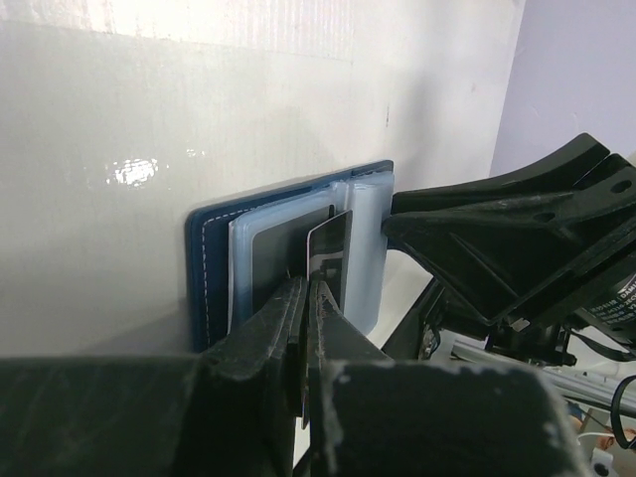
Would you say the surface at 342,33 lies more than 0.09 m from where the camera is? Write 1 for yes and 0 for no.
1

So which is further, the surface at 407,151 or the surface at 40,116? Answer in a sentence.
As for the surface at 407,151 and the surface at 40,116, the farther away is the surface at 407,151.

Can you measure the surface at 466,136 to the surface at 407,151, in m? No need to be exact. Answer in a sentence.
The straight-line distance between the surface at 466,136 and the surface at 407,151 is 0.20 m.

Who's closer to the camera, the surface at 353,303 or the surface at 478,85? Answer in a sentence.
Of the surface at 353,303 and the surface at 478,85, the shallower in depth is the surface at 353,303.

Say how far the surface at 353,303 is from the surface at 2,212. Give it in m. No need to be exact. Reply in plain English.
Straight-line distance, the surface at 353,303 to the surface at 2,212: 0.16 m.

